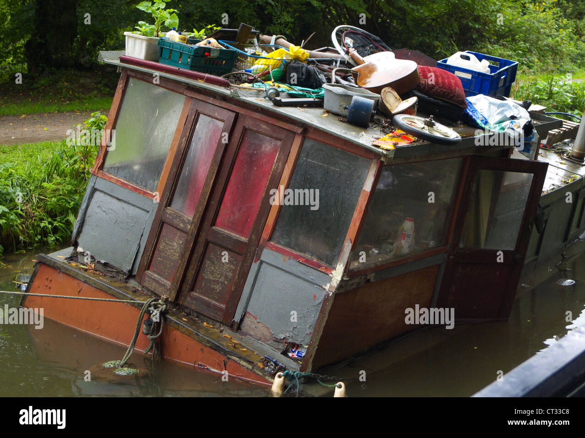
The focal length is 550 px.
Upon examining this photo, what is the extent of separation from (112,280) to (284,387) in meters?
2.34

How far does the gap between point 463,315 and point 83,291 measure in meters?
4.27

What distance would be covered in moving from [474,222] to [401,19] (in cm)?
1277

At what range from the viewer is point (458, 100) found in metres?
5.40

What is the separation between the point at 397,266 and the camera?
524 centimetres

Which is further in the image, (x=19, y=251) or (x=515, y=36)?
(x=515, y=36)

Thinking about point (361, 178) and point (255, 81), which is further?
point (255, 81)

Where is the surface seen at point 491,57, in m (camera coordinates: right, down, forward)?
(2.49, -2.03, 6.87)

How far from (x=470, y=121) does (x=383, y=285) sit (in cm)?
191

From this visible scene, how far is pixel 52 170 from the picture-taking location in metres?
8.94

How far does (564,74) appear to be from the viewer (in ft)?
66.7

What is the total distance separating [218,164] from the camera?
17.3 feet

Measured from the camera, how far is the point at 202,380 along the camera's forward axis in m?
5.04

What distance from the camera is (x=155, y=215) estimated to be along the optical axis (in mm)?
5638

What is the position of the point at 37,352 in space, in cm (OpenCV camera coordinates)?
(-271, 142, 583)

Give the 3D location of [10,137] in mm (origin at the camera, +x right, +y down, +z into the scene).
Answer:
(-5771, -1681, 11238)

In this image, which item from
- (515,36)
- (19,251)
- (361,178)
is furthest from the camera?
(515,36)

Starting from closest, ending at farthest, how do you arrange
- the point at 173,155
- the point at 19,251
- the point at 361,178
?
the point at 361,178, the point at 173,155, the point at 19,251

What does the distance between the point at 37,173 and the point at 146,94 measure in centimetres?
397

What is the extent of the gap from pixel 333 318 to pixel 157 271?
6.61ft

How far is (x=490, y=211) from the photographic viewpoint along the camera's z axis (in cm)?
619

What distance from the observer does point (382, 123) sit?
15.9 feet
